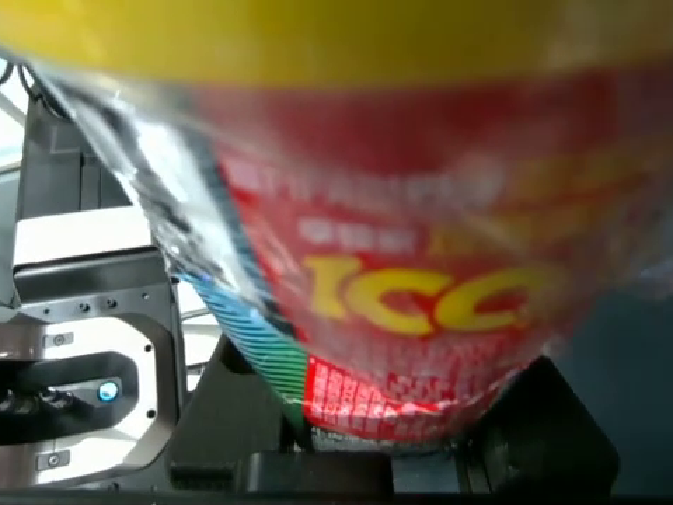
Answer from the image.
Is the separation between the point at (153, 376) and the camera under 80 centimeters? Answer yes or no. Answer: yes
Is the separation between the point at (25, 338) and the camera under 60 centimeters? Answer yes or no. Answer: yes
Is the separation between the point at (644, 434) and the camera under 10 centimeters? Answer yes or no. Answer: no
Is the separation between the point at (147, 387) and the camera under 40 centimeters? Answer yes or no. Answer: yes
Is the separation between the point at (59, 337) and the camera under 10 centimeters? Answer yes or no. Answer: no
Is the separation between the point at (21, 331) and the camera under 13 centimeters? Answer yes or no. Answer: no
